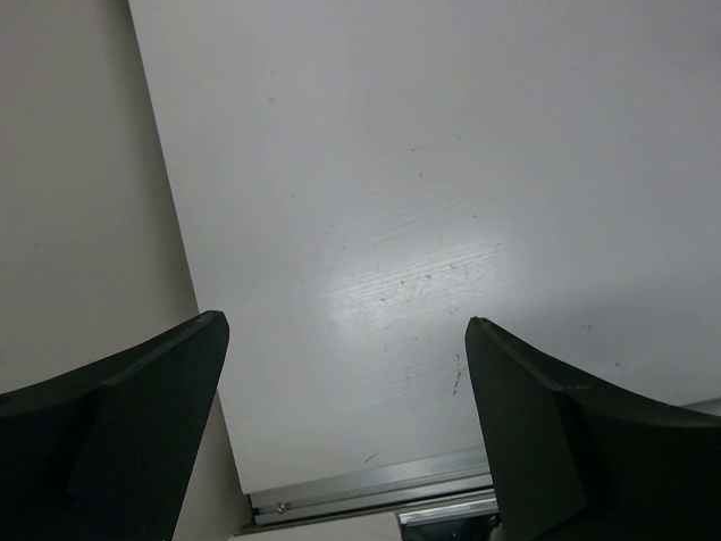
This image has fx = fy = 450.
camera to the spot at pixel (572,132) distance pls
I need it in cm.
41.0 cm
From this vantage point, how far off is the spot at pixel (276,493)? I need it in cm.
47.7 cm
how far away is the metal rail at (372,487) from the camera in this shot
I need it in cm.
44.6 cm
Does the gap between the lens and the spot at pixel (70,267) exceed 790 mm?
no
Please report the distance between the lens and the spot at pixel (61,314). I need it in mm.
373 mm
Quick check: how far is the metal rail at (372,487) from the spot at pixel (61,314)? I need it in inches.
13.0 in
